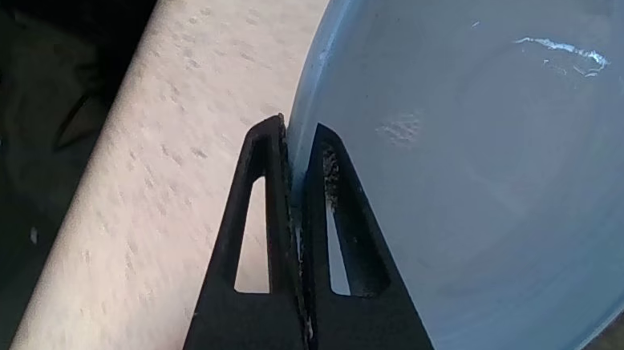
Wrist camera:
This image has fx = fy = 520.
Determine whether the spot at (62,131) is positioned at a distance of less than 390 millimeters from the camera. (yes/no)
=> yes
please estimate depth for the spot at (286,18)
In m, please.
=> 0.244 meters
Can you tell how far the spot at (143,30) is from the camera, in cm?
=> 22.5 centimeters
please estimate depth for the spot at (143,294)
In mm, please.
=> 267 millimeters
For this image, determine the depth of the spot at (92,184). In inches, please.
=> 9.4 inches
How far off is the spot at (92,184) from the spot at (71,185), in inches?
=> 0.4 inches
